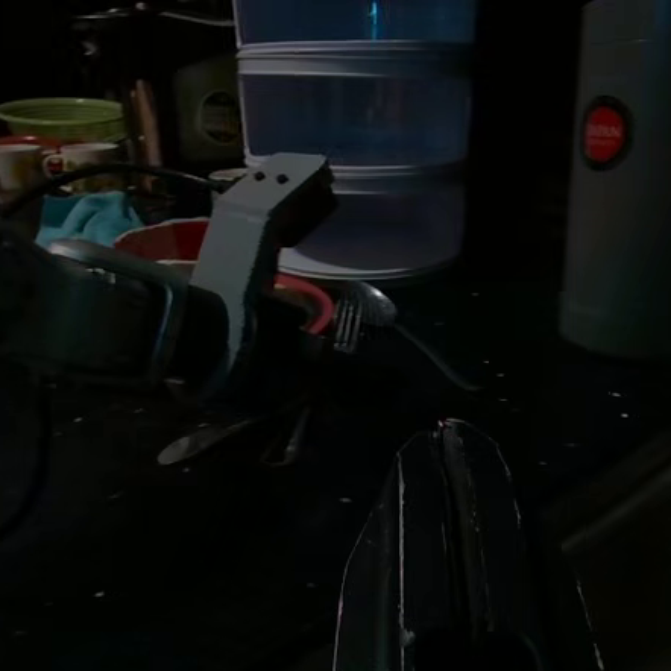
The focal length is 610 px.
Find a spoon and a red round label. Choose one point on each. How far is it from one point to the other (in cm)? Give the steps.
Spoon: pixel (380, 311), depth ~ 51.2 cm
Red round label: pixel (606, 129), depth ~ 40.4 cm
Difference in the image plane ~ 18.9 cm
Depth difference = 51.2 - 40.4 = 10.8 cm
Distance = sqrt(difference in the image plane**2 + depth difference**2) = sqrt(18.9**2 + 10.8**2) = 21.8 cm
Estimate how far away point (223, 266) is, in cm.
29.5
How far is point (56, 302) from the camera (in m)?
0.231
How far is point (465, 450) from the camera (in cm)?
9.0
